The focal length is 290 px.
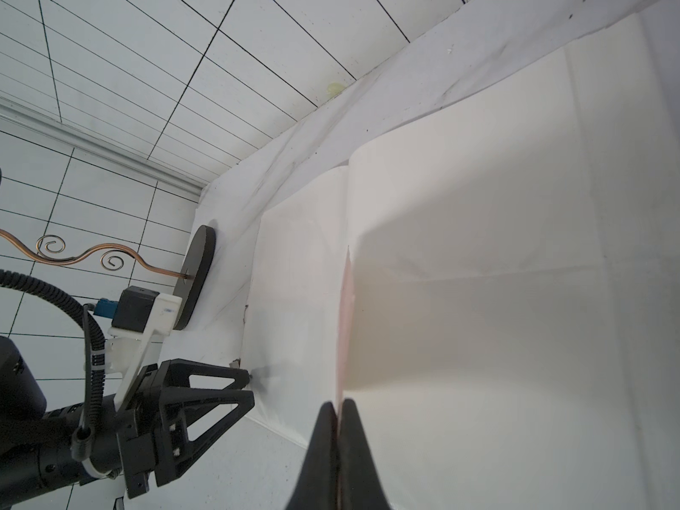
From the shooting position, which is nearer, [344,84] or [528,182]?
[528,182]

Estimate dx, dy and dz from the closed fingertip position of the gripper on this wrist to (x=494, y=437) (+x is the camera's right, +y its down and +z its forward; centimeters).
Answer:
(7.9, 3.6, 5.1)

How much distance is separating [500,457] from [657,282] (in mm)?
101

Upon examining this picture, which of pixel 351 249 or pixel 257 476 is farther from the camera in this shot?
pixel 257 476

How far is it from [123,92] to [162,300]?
1.341 ft

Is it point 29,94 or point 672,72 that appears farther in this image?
point 29,94

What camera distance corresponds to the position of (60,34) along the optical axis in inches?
14.78

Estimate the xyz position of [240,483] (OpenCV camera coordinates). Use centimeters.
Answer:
(-10.8, 23.1, 30.8)

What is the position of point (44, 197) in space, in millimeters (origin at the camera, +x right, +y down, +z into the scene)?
(-638, -115, 607)

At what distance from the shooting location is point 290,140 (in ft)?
1.430

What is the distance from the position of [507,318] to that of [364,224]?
0.134 meters

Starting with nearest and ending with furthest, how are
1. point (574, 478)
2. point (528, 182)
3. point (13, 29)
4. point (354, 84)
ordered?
1. point (574, 478)
2. point (528, 182)
3. point (354, 84)
4. point (13, 29)

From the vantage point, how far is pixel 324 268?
0.935ft

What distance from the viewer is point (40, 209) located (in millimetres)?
601

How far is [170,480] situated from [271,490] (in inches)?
3.56

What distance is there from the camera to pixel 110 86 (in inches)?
18.09

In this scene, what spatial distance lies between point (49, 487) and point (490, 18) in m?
0.486

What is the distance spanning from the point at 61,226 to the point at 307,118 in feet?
2.028

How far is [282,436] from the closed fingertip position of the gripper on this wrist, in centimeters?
21.5

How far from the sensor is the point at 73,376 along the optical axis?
2.036ft

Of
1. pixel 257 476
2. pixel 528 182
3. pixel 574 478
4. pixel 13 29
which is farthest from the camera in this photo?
pixel 13 29

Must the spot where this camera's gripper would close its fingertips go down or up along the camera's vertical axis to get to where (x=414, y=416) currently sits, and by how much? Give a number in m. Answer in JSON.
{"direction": "down", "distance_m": 0.043}

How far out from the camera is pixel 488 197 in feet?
0.589

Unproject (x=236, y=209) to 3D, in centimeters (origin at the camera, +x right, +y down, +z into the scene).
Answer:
(-19.9, -8.1, 54.4)

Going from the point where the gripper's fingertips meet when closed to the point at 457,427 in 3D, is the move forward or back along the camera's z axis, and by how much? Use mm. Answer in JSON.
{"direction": "forward", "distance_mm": 64}

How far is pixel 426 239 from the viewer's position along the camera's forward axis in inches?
8.08

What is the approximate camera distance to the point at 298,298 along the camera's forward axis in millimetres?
307
